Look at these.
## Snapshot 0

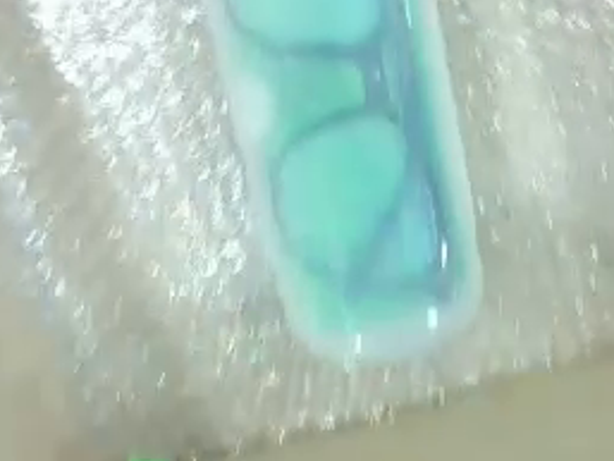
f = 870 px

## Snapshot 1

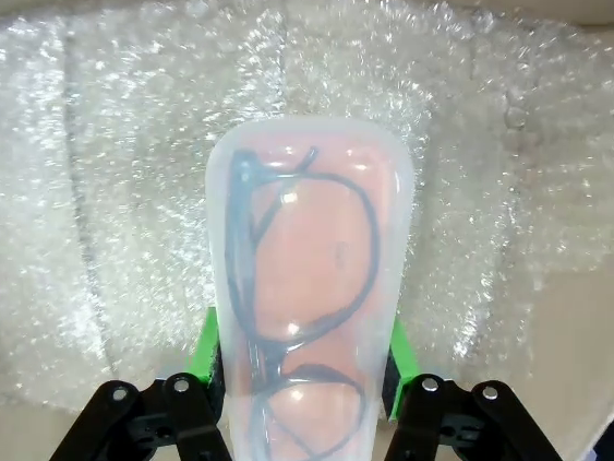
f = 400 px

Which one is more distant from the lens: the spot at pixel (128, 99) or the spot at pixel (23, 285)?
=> The spot at pixel (23, 285).
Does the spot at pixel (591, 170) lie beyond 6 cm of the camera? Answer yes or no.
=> yes
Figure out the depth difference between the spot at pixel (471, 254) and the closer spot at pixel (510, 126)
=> Just about 2.8 cm.
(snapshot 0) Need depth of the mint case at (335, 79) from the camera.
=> 23.5 cm.
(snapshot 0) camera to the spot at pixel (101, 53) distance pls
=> Its depth is about 26.2 cm.
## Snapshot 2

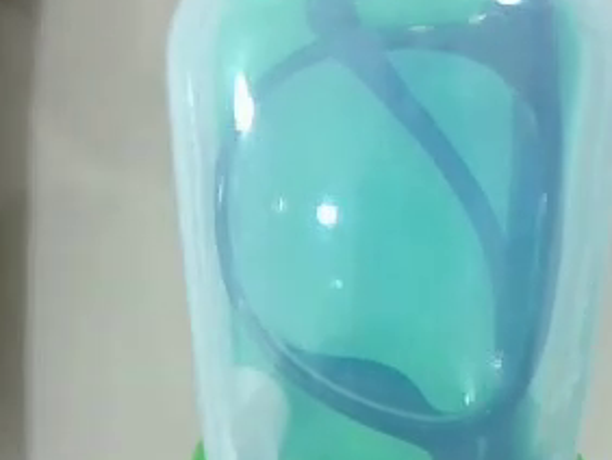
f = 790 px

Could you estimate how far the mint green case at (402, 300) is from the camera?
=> About 11.1 cm from the camera.
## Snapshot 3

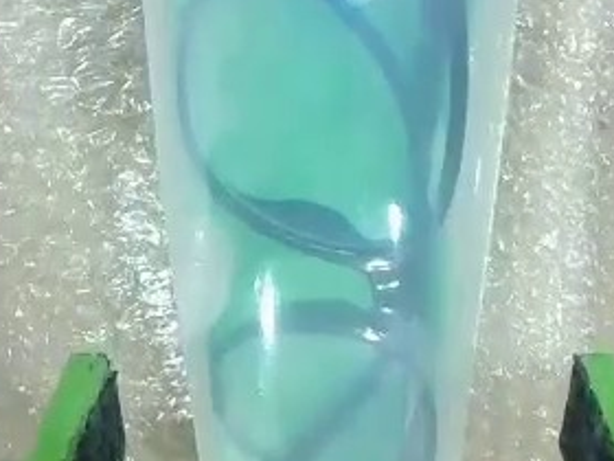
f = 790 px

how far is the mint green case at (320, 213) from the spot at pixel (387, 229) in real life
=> About 1.3 cm apart.
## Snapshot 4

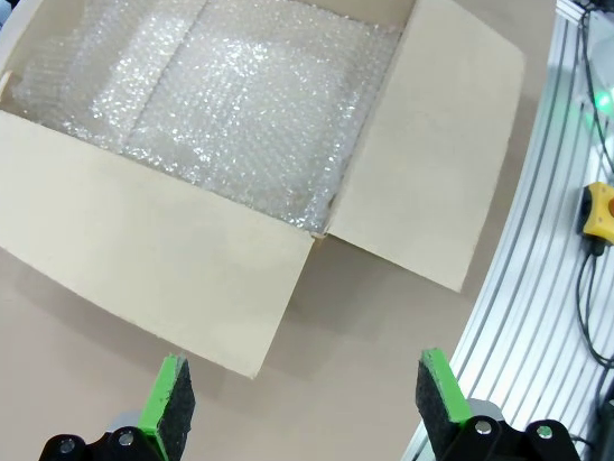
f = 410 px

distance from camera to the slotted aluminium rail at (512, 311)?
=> Estimated at 52.2 cm.
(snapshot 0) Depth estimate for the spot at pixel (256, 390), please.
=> About 29.8 cm.
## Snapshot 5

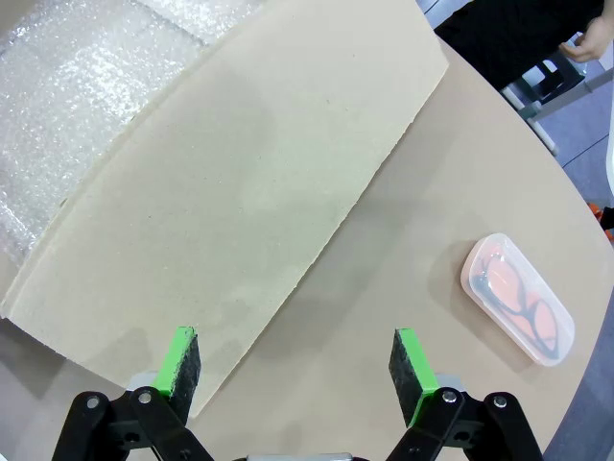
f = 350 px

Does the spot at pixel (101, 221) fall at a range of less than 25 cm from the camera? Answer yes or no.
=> yes
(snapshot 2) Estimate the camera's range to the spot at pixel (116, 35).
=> Estimated at 25.1 cm.
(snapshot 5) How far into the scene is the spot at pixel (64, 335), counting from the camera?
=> About 13.4 cm.
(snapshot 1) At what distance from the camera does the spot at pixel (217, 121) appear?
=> Approximately 15.7 cm.
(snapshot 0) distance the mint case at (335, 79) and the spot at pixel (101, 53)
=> I get 7.9 cm.
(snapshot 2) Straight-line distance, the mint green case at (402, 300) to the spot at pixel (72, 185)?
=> About 18.8 cm, straight-line.
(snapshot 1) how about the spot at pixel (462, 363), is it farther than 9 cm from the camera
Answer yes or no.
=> yes
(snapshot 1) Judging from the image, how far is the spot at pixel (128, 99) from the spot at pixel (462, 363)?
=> Somewhere around 22.2 cm.
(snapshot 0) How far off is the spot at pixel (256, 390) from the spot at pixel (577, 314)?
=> I'd say 11.3 cm.
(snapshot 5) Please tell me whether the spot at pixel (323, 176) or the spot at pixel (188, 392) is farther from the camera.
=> The spot at pixel (323, 176) is the farther one.
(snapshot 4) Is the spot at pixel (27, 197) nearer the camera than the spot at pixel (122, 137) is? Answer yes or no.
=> yes
